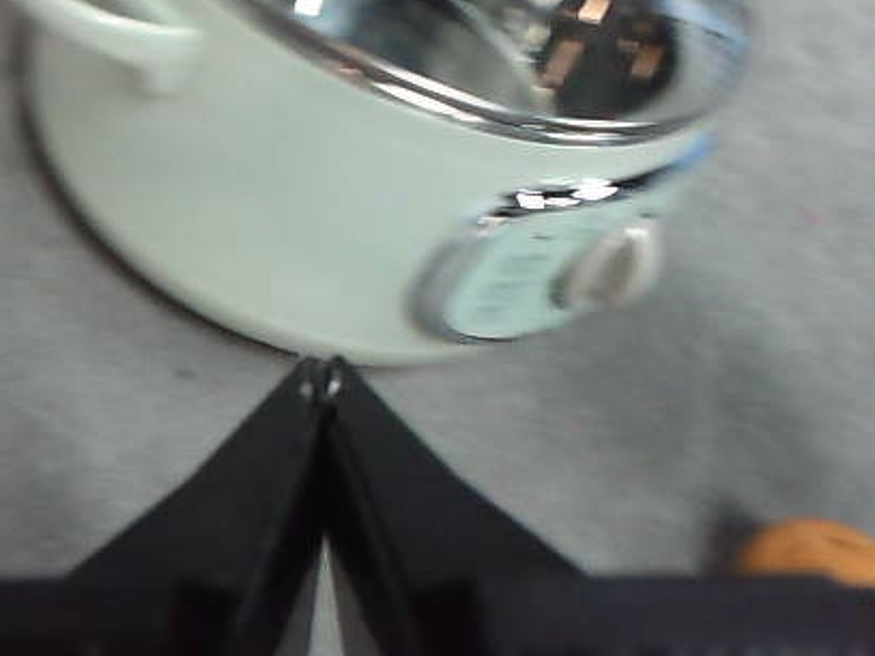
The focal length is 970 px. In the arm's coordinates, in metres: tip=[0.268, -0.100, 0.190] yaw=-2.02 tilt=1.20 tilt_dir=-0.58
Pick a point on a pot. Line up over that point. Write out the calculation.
Pot: pixel (306, 181)
Going straight down, the gripper lands: below the picture
Error right in the picture ≈ 0.021 m
Error up in the picture ≈ 0.132 m
Picture right, in the arm's axes = (cos(yaw), sin(yaw)) = (cos(-2.02), sin(-2.02)) = (-0.434, -0.901)
Picture up, in the arm's axes = (-sin(yaw), cos(yaw)) = (0.901, -0.434)
Move = error right * picture right + error up * picture up = 0.021 * (-0.434, -0.901) + 0.132 * (0.901, -0.434) = (0.110, -0.076) m
Goal = tip + move = (0.268, -0.100) + (0.110, -0.076) = (0.378, -0.176) m
Distance to move = sqrt(0.110^2 + (-0.076)^2) = 0.134 m
Lined up already (within 0.02 m)? 0.134 >= 0.02, so no
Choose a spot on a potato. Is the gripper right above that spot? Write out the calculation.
Potato: pixel (833, 558)
Going straight down, the gripper lands: below the picture
Error right in the picture ≈ 0.233 m
Error up in the picture ≈ 0.083 m
Picture right, in the arm's axes = (cos(yaw), sin(yaw)) = (cos(-2.02), sin(-2.02)) = (-0.434, -0.901)
Picture up, in the arm's axes = (-sin(yaw), cos(yaw)) = (0.901, -0.434)
Move = error right * picture right + error up * picture up = 0.233 * (-0.434, -0.901) + 0.083 * (0.901, -0.434) = (-0.026, -0.246) m
Goal = tip + move = (0.268, -0.100) + (-0.026, -0.246) = (0.242, -0.346) m
Distance to move = sqrt((-0.026)^2 + (-0.246)^2) = 0.247 m
Lined up (within 0.02 m)? 0.247 >= 0.02, so no
